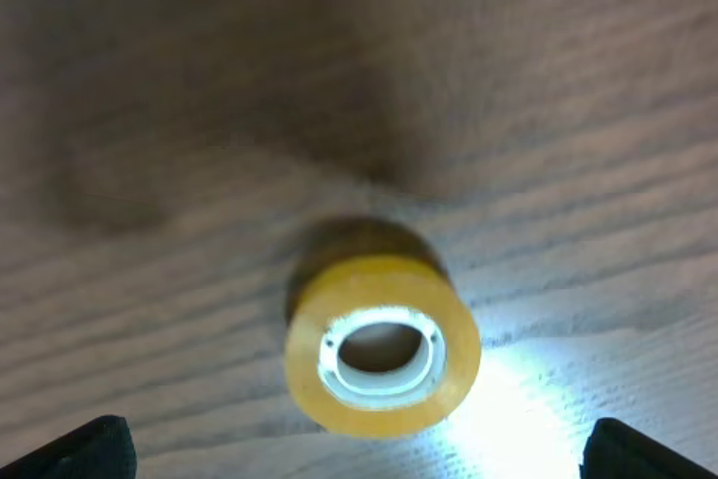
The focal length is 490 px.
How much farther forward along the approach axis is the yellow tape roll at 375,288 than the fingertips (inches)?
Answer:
2 inches.
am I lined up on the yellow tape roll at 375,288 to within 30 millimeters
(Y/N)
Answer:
Y.
